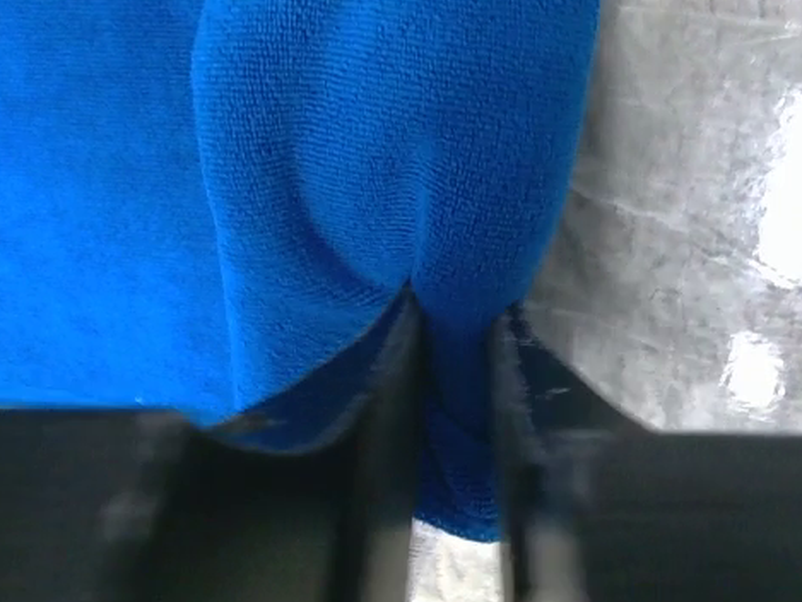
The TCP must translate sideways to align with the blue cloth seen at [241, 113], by 4 centimetres to the left.
